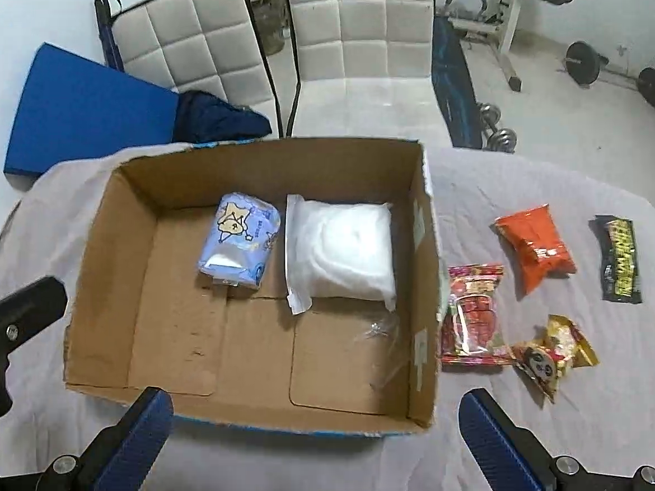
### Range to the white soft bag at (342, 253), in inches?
12.2 in

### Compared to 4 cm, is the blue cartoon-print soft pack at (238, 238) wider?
Yes

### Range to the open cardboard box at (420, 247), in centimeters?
30.4 cm

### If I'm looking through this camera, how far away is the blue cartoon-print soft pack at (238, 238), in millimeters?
352 mm

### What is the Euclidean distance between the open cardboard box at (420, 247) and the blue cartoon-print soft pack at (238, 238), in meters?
0.183 m

